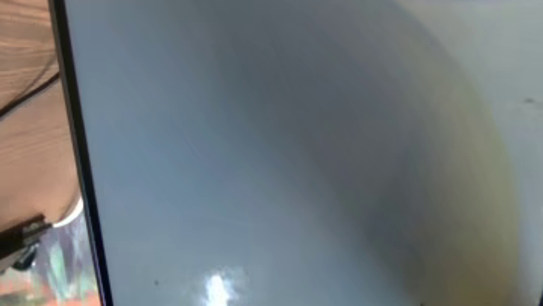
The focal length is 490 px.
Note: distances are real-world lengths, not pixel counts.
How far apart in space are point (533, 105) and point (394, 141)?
2.0cm

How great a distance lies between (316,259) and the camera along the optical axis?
0.075 meters

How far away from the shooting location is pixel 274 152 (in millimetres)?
71

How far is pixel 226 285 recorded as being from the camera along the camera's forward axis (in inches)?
3.04

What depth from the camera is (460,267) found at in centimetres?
7.4

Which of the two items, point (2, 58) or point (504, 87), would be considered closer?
point (504, 87)

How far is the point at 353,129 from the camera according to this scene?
7.0cm

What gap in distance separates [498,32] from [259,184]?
0.126 ft

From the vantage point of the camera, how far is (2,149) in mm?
374

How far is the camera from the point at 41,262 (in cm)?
116.2

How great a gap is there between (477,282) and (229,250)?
0.129ft

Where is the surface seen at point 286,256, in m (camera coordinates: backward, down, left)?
(-0.075, 0.016, -0.002)

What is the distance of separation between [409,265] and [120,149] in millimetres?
47

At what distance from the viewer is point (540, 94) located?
0.217ft

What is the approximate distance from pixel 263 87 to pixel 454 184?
0.031 meters

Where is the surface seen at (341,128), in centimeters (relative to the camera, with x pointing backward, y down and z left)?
(-7.0, -0.3, -1.0)

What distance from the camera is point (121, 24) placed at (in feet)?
0.224

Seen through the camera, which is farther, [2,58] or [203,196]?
[2,58]

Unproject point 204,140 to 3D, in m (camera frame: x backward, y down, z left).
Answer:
(-0.071, -0.002, 0.009)

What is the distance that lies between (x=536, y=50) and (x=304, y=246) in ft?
0.139

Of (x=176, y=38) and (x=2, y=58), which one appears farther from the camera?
(x=2, y=58)
